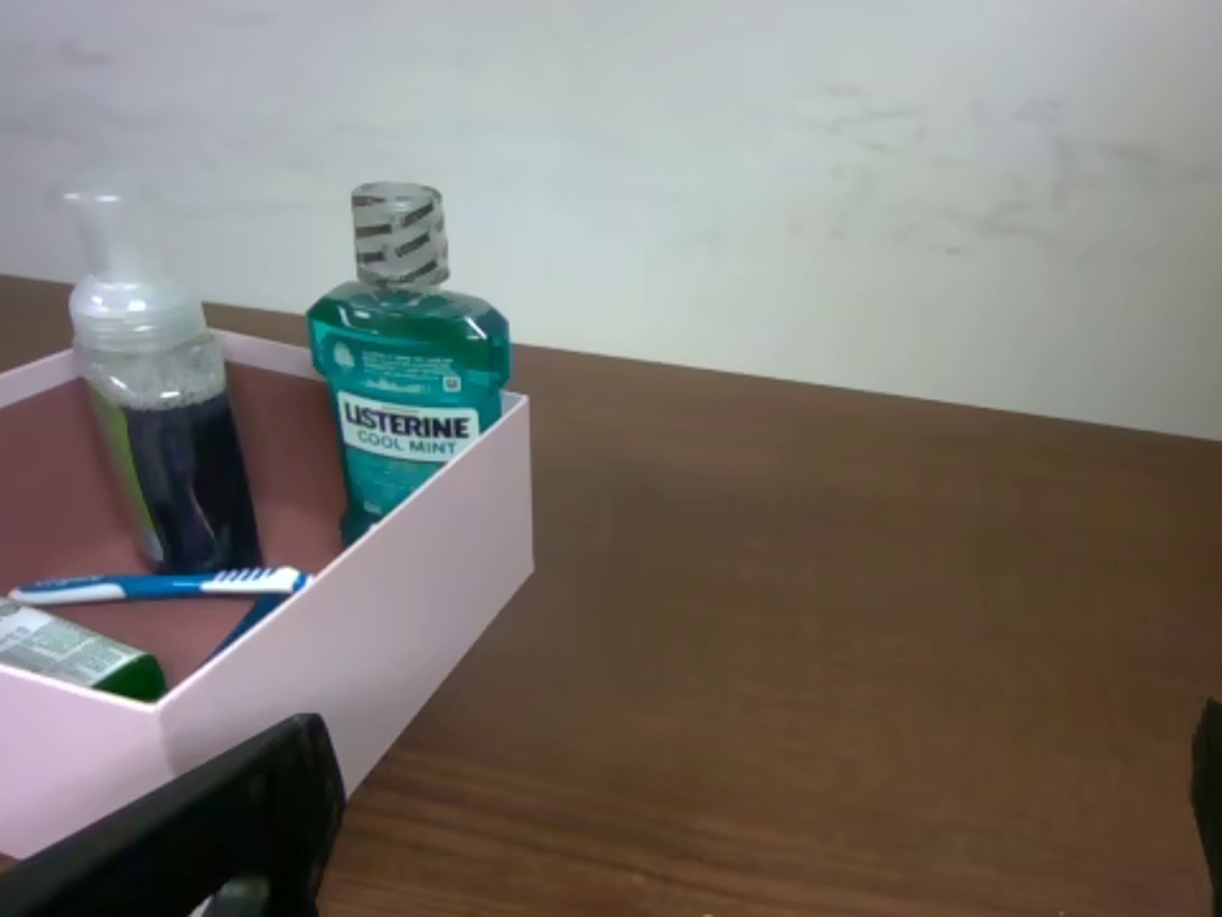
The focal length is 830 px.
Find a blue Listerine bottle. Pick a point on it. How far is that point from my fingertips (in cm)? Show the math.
Where the fingertips would meet: at (734, 759), depth ≈ 9.5 cm
Blue Listerine bottle: at (413, 340), depth ≈ 31.0 cm
Forward = object depth − fingertip depth = 31.0 − 9.5 = 21.5 cm
Right of the fingertips ≈ -12.1 cm
Down from the fingertips ≈ -7.8 cm
Total distance = √(forward² + right² + down²) = √(21.5² + (-12.1)² + (-7.8)²) = 25.9 cm
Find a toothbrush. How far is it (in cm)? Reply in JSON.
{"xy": [260, 582], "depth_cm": 34.5}
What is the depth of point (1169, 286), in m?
0.564
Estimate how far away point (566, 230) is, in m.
0.597
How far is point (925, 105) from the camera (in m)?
0.529
